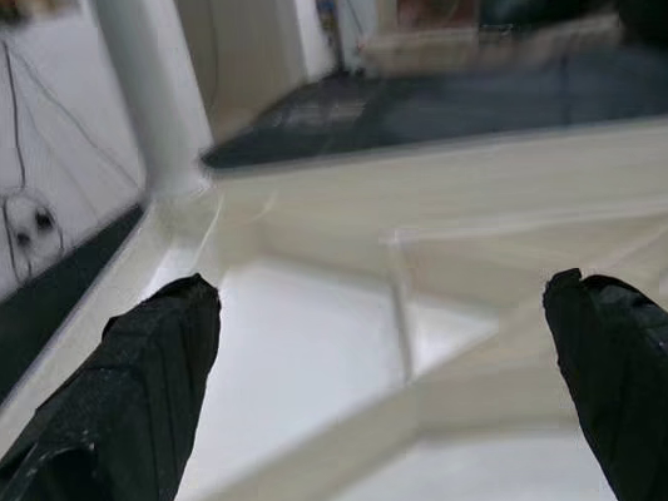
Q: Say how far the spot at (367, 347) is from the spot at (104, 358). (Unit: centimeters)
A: 16.2 centimeters
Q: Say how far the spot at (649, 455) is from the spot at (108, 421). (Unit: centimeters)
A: 7.3 centimeters
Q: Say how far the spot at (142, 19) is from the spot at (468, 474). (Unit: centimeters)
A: 29.0 centimeters
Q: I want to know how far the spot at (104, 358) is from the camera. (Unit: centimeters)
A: 7.3 centimeters
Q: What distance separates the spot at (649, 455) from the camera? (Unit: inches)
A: 2.8 inches
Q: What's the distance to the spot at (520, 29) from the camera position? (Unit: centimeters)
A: 95.3 centimeters
